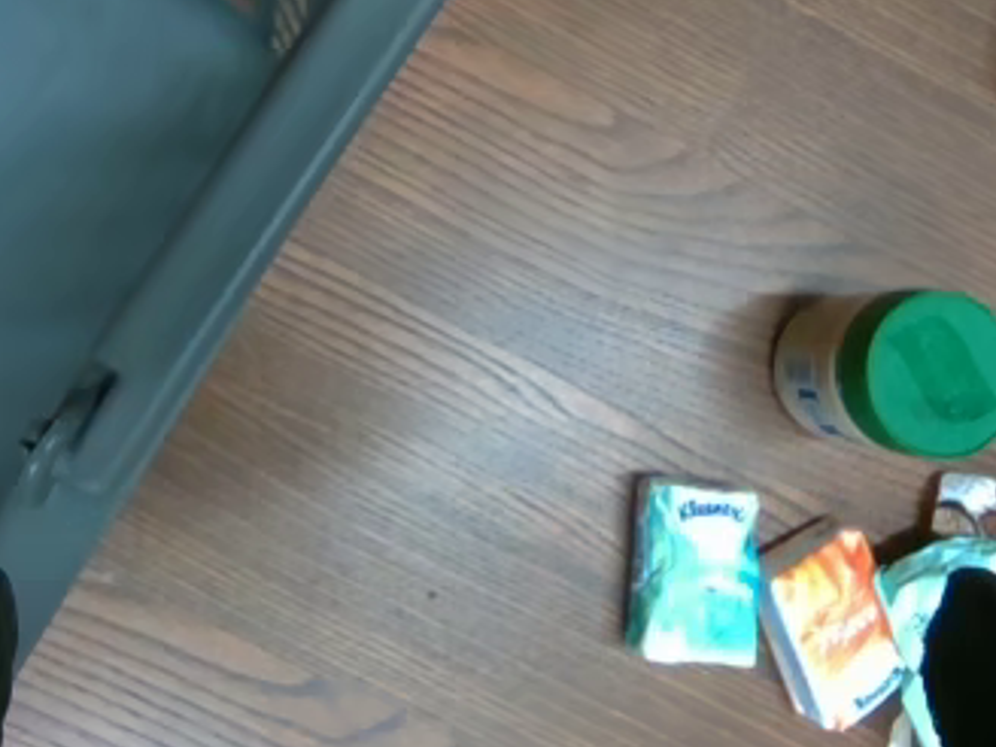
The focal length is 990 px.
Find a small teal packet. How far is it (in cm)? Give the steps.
Location: (693, 557)
Edge pixels: (691, 664), (699, 485)
Size in pixels = √((699 − 691)² + (664 − 485)²) = 179 px
Actual size ≈ 7.5 cm
Distance from the camera = focal length × actual size / size in pixels = 990 × 7.5 / 179 = 41.5 cm
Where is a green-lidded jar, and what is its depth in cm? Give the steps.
Location: (897, 362)
Edge pixels: (898, 293), (898, 450)
Size in pixels = 450 − 293 = 157 px
Actual size ≈ 6.1 cm
Distance from the camera = focal length × actual size / size in pixels = 990 × 6.1 / 157 = 38.5 cm
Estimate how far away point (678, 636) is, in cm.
41.4
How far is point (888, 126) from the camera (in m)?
0.478
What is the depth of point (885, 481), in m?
0.462
